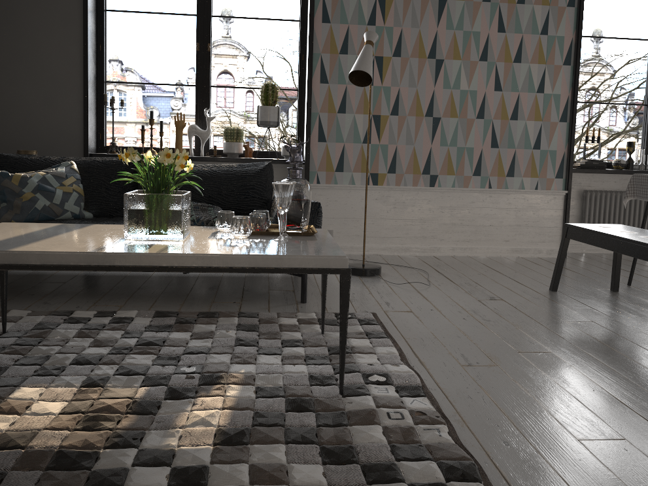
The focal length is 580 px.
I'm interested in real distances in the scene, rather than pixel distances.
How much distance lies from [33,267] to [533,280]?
10.9 feet

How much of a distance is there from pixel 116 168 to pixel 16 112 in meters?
1.56

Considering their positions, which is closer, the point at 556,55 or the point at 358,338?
the point at 358,338

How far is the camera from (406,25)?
4741mm

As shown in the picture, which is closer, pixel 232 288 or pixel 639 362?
pixel 639 362

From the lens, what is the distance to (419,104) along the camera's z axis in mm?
4854

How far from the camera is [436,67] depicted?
482 cm

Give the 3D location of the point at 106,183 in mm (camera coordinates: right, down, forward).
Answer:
(-1372, -375, 3626)

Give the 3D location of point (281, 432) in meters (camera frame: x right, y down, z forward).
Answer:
(-0.13, 0.56, 1.76)

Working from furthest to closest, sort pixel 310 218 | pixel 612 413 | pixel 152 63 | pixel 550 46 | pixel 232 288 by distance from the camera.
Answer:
pixel 152 63 → pixel 550 46 → pixel 232 288 → pixel 310 218 → pixel 612 413

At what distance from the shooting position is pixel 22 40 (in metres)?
4.48

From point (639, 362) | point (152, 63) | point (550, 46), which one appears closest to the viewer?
point (639, 362)

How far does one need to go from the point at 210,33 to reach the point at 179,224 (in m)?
3.14

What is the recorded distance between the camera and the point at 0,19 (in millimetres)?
4437

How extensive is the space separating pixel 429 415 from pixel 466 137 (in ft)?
11.5

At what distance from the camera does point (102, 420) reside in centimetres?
181

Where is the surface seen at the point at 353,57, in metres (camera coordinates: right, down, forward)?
(0.25, -1.55, 4.74)

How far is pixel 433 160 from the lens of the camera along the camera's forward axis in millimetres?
4939

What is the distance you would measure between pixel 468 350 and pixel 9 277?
9.46ft

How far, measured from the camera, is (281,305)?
10.7ft

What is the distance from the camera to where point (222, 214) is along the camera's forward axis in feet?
8.01

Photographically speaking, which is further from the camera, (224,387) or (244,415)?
(224,387)

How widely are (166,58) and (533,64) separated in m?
32.4
